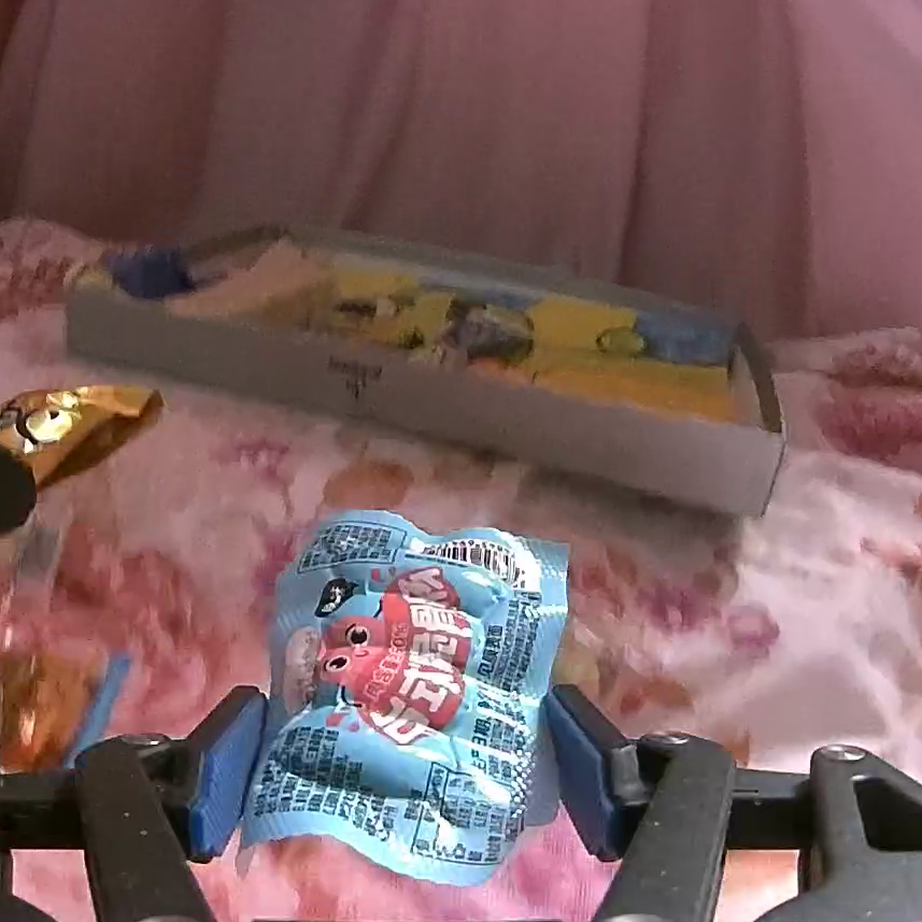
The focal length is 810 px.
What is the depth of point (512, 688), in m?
0.14
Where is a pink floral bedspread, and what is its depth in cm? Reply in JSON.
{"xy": [913, 603], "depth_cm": 30.2}
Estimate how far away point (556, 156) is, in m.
0.61
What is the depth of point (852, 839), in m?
0.07
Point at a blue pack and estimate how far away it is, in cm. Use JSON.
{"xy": [411, 646], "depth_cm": 13.9}
